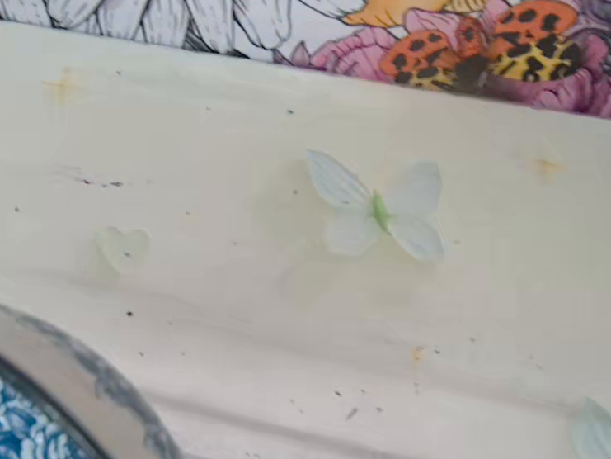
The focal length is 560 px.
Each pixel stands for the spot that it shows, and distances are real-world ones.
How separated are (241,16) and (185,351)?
0.258 metres

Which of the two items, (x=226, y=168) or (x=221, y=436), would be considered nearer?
(x=221, y=436)

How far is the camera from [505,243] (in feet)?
1.445

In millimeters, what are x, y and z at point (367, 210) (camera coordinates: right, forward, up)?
(41, 424, 9)

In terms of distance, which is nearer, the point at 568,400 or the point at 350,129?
the point at 568,400

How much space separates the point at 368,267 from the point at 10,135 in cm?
27.1

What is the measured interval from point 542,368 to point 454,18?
25.0 cm

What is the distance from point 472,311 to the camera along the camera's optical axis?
0.405m

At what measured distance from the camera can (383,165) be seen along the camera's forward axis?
448 millimetres

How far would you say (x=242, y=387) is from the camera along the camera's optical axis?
0.337 metres

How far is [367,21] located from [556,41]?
14.6 centimetres

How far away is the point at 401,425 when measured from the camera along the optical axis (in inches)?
13.88

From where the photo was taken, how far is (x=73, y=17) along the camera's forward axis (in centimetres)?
45.6

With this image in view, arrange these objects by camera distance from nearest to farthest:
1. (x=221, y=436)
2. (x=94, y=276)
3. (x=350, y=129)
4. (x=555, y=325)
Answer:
(x=221, y=436) < (x=94, y=276) < (x=555, y=325) < (x=350, y=129)

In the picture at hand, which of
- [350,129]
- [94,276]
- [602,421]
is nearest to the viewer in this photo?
[94,276]

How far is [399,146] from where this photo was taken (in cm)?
46.0

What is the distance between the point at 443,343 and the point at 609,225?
0.568 ft

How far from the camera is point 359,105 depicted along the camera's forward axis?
1.544 feet

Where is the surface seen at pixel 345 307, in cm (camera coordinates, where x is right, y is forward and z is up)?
(2.4, 38.2, -5.2)

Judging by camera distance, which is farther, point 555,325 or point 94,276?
point 555,325

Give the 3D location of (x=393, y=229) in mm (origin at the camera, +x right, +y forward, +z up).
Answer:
(59, 422, -3)

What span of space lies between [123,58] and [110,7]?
0.043 m

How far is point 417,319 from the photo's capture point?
392mm
